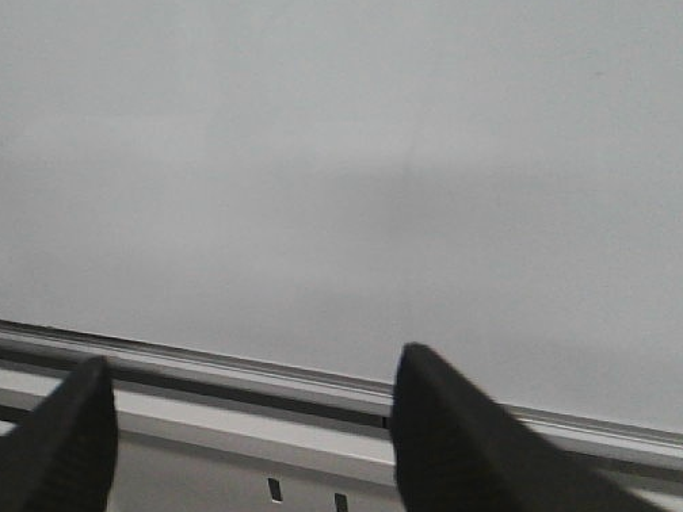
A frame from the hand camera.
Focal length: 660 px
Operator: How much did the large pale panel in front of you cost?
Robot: I can't tell its price from this photo.
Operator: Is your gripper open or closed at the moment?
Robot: It's open.
Operator: How far sideways, vertically and forward or back is the bare whiteboard located at <251, 113> from the tool tip, in mm? Digits only. Positive means right and down and forward.
Robot: (0, -23, 139)
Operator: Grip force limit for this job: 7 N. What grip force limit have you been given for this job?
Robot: 7 N.
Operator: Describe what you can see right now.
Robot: A large, plain pale grey-white surface that looks like a blank whiteboard fills most of the view. Along its lower edge runs a metallic rail or ledge, sloping slightly down to the right, with a greyish surface and two small dark slots below it. Two dark, blurry gripper fingers stick up from the bottom of the view.
